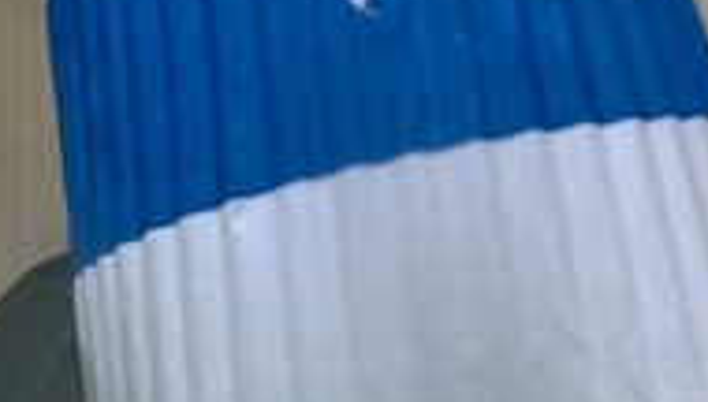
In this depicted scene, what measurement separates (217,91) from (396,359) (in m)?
0.02

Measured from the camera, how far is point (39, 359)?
70 millimetres

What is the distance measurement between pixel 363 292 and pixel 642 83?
0.082 feet

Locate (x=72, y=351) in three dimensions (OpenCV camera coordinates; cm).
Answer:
(-2.5, 1.4, 7.2)

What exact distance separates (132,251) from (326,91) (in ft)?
0.06

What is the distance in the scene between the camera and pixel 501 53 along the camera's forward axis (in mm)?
56

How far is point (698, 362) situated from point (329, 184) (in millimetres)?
27

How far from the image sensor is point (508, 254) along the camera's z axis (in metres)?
0.05

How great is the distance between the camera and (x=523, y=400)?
0.05 metres

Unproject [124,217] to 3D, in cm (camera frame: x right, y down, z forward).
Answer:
(-1.7, 0.1, 6.0)

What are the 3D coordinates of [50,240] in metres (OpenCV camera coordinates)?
(-0.080, 0.010, 0.213)

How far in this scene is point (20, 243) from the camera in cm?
21.3

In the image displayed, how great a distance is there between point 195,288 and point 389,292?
0.045ft

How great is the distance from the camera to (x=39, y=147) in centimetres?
23.4

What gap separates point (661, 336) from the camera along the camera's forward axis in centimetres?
5.3

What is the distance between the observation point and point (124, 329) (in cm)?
6.0

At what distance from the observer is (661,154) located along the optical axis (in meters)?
0.06

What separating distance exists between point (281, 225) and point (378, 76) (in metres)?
0.01
